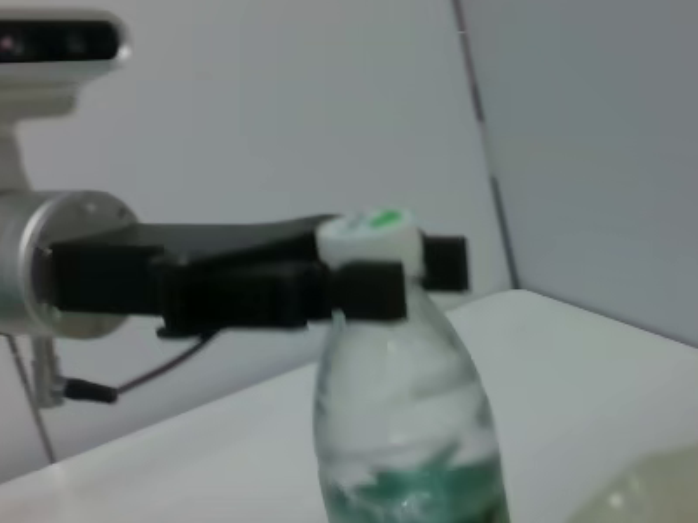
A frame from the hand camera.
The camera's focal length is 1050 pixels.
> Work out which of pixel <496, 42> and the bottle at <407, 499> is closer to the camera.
bottle at <407, 499>
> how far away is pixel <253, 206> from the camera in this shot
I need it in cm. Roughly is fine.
84
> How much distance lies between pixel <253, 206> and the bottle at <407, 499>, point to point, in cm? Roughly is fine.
53
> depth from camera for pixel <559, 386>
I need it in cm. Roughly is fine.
71
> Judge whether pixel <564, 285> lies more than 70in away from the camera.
no
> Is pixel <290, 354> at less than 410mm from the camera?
no
